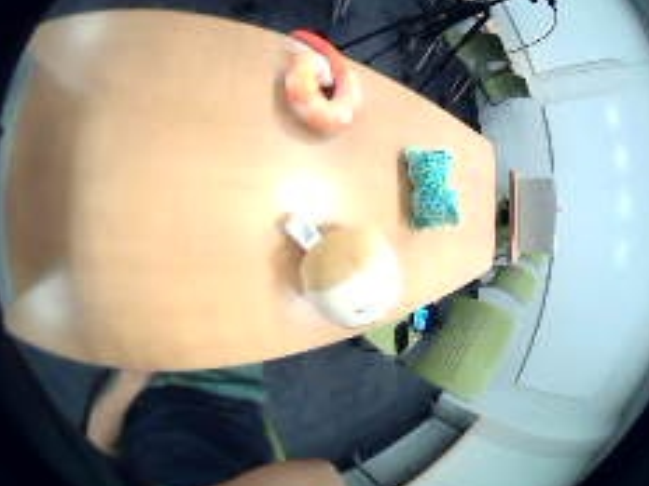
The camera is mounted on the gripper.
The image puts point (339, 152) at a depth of 11 inches.
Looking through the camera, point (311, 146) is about 10 inches away.
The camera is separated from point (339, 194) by 12 inches.
